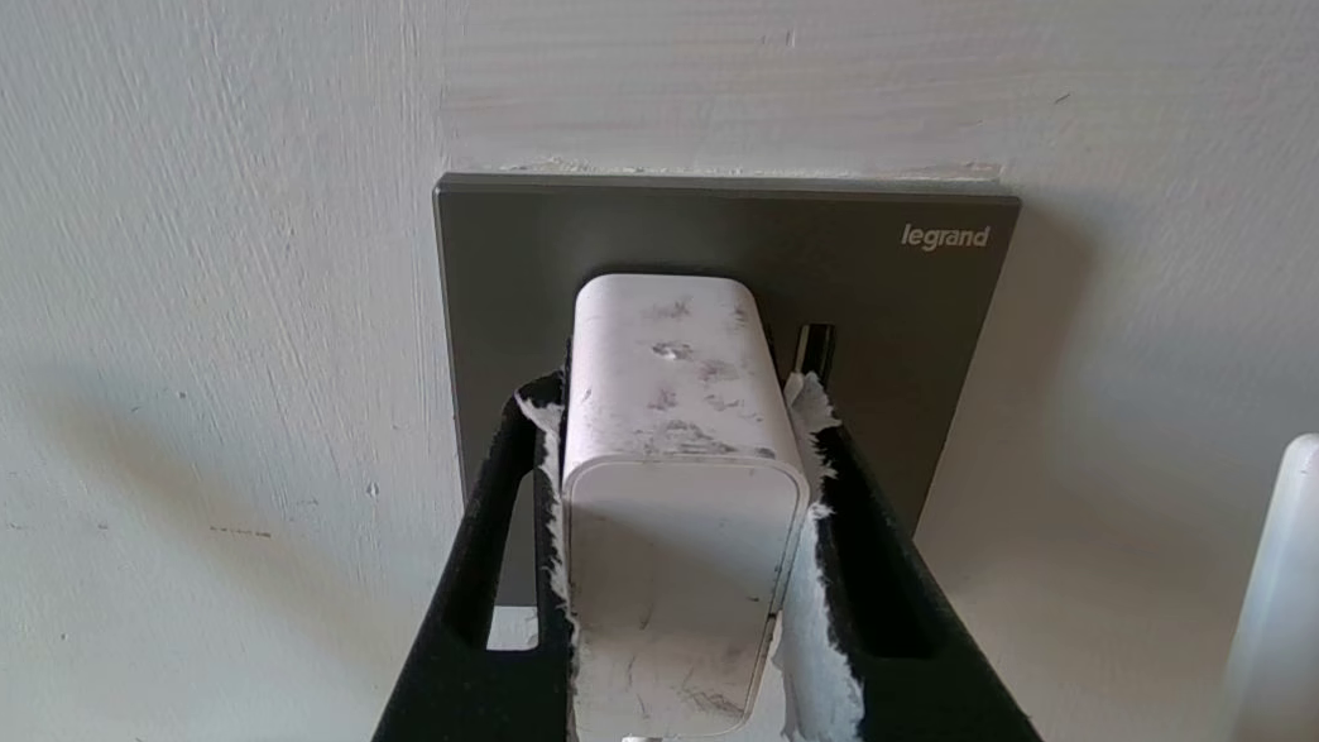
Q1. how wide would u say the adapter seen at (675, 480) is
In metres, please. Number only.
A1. 0.030

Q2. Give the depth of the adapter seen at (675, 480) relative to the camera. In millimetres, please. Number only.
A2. 99

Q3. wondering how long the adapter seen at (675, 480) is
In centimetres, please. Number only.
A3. 7.2

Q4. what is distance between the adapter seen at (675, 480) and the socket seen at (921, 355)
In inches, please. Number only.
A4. 2.7

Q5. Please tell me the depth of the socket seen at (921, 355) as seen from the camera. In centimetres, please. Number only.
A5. 14.6

